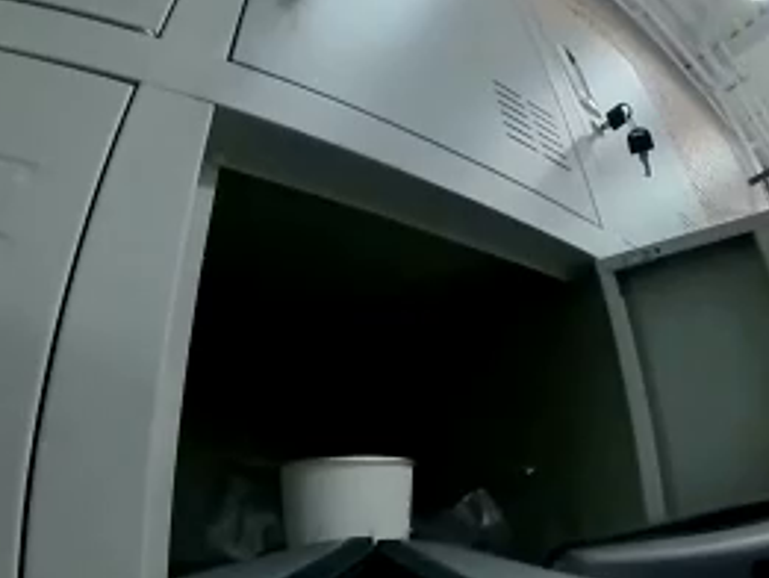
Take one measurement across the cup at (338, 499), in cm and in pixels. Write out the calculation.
True size ≈ 6.4 cm
Edges: (285, 504), (411, 494)
Apparent size = √((411 - 285)² + (504 - 494)²) = 126 px
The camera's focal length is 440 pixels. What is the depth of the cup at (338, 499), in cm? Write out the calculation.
Distance = focal length · true size / apparent size = 440 · 6.4 / 126 = 22.3 cm
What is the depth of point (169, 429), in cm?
13.0
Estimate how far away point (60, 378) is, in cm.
10.4
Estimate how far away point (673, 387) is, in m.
0.232
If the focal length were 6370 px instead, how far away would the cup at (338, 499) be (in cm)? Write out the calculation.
Distance = focal length · true size / apparent size = 6370 · 6.4 / 126 = 323.6 cm
